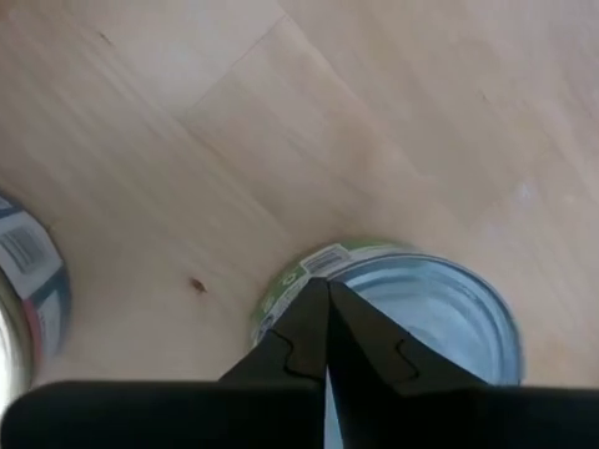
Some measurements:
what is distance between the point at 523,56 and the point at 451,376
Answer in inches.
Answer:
5.1 in
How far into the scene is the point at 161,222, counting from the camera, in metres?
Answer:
0.128 m
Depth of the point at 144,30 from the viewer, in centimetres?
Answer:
11.7 cm
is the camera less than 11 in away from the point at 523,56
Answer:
yes
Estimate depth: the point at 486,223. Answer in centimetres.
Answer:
15.3 cm
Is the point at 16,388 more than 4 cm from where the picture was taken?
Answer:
yes
